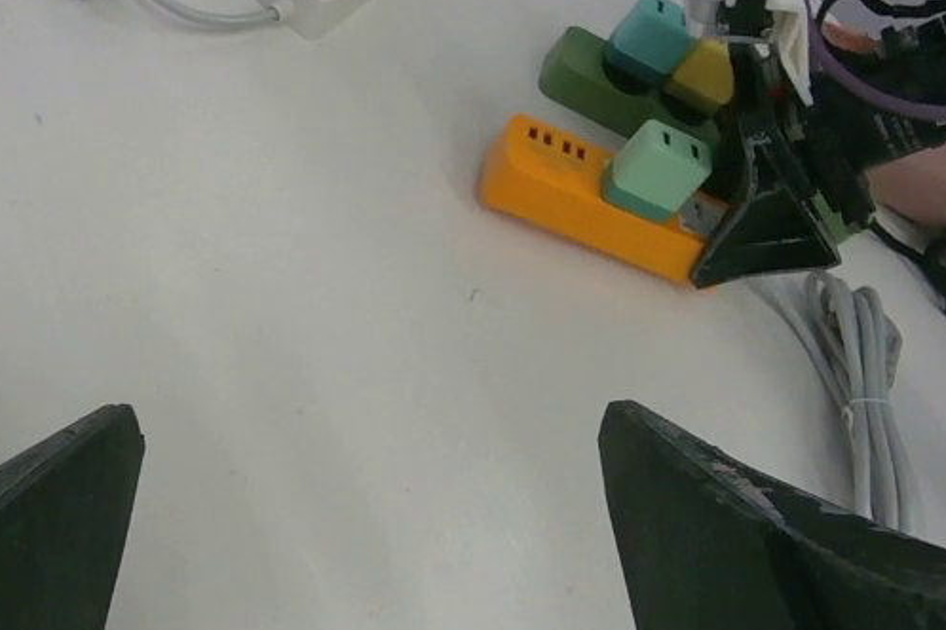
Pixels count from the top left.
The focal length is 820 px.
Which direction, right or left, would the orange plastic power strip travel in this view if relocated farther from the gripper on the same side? right
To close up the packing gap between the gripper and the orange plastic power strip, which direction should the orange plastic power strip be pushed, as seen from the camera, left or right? left
